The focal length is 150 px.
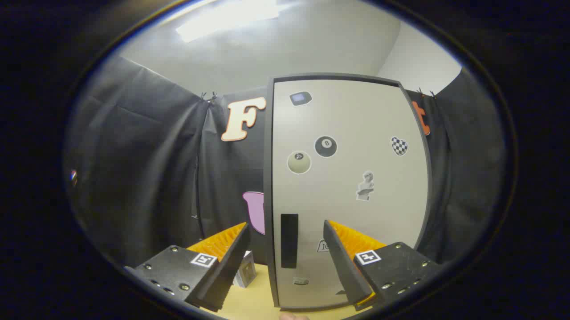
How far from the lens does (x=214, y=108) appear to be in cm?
87.2

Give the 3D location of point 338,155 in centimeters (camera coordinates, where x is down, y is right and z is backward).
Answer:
(-2.2, 9.4, -25.8)

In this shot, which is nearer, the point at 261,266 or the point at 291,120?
the point at 291,120

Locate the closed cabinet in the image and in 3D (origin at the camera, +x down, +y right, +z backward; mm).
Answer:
(347, 186), at (43, 107, -246)

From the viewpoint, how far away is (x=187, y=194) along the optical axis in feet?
2.43

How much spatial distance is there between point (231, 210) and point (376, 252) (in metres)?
0.82

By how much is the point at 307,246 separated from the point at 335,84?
422mm

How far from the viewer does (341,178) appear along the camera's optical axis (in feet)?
0.82

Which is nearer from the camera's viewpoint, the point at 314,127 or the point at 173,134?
the point at 314,127

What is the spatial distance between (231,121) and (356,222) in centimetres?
88.2

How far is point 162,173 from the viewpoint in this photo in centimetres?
58.4

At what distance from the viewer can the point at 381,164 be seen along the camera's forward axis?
0.798 ft

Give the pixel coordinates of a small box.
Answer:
(246, 271)

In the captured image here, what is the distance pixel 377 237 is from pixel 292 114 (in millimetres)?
344

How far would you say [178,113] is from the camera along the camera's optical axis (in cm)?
66.0

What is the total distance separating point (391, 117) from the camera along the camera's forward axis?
257 millimetres

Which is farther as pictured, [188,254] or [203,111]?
[203,111]

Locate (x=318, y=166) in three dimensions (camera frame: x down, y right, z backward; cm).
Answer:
(0.2, 5.5, -25.9)

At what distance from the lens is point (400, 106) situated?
0.26 metres

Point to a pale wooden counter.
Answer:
(254, 302)
